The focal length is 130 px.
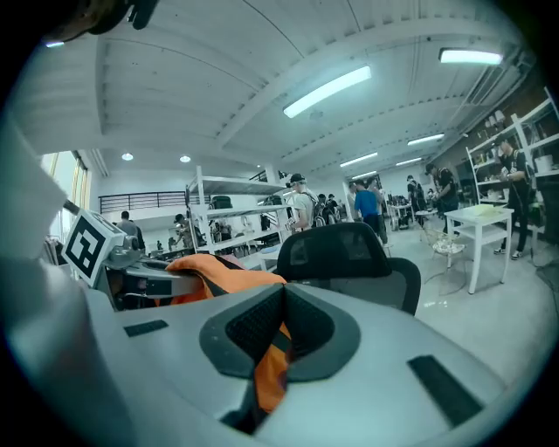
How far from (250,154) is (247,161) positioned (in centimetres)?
16.1

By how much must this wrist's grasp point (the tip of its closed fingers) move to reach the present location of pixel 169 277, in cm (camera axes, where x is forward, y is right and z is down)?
(1.4, -12.7, 1.6)

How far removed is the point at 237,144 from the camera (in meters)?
2.548

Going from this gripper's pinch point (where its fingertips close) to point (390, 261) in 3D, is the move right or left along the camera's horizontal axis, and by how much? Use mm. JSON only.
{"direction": "right", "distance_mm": 329}

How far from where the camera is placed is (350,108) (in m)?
1.873

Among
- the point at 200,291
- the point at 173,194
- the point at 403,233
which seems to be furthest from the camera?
the point at 173,194

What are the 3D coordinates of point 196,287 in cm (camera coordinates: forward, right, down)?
(14.7, -11.4, 9.2)

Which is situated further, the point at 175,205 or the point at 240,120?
the point at 175,205

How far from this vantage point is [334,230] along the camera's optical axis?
40.1 cm

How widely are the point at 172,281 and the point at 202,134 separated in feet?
8.960

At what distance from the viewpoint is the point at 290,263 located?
0.437m

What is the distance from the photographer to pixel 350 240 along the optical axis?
36.2 cm

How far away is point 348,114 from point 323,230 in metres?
2.917

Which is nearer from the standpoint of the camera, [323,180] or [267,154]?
[267,154]

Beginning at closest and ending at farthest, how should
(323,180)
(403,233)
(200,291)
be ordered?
(200,291), (403,233), (323,180)

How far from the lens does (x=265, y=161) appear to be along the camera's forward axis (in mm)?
3230

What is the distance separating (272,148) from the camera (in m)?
3.060

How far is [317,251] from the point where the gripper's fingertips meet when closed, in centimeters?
34.2

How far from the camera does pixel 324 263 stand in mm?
409

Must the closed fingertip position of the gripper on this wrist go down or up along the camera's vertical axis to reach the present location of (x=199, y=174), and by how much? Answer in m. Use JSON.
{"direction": "up", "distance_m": 0.595}

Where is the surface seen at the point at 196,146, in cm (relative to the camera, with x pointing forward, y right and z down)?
(202.3, -159.2, -136.4)

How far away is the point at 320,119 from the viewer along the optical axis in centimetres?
216.9

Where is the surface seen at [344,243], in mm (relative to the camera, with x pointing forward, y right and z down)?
(375, 190, 73)

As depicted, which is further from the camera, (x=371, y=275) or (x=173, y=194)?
(x=173, y=194)

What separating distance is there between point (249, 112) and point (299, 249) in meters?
2.073

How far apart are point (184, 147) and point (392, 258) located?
3023 millimetres

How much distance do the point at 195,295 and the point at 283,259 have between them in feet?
1.029
